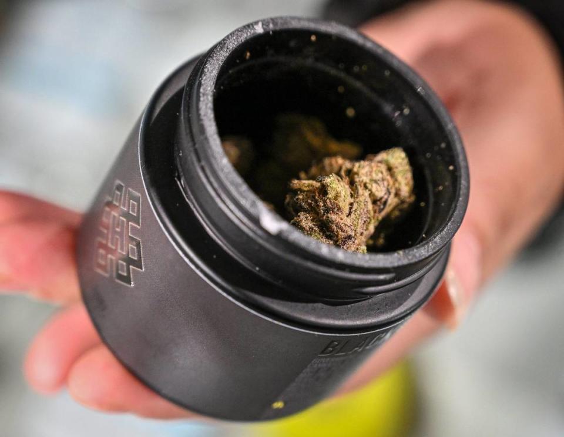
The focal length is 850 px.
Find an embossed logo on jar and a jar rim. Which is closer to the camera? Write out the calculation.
Embossed logo on jar: pixel (120, 235), depth ≈ 17.9 cm
Jar rim: pixel (253, 200), depth ≈ 15.4 cm
Comparison: 15.4 < 17.9
Answer: jar rim
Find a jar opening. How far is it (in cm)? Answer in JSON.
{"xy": [331, 95], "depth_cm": 19.9}
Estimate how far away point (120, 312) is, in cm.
18.5
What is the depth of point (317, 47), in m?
0.187
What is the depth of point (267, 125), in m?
0.205
